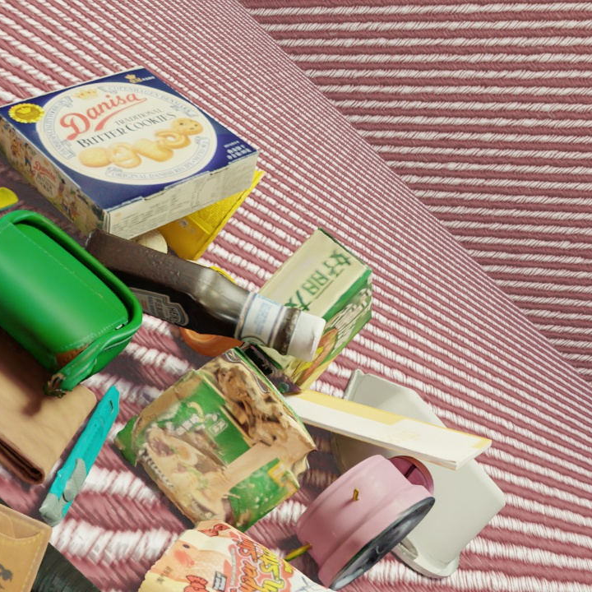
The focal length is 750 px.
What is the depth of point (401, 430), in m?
0.740
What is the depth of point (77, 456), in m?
0.512
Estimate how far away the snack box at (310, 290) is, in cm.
72.8
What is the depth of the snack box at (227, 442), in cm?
59.3
